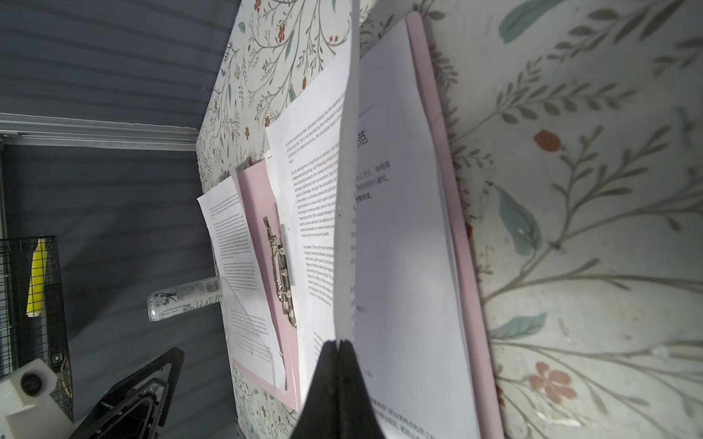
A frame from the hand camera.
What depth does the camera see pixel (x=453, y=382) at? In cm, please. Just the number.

13.8

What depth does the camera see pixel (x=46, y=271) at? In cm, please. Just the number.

41.2

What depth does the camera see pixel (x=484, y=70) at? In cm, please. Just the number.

11.2

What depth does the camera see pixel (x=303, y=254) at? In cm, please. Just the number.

24.5

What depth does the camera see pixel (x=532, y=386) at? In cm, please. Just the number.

11.0

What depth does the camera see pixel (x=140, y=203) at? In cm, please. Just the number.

62.7

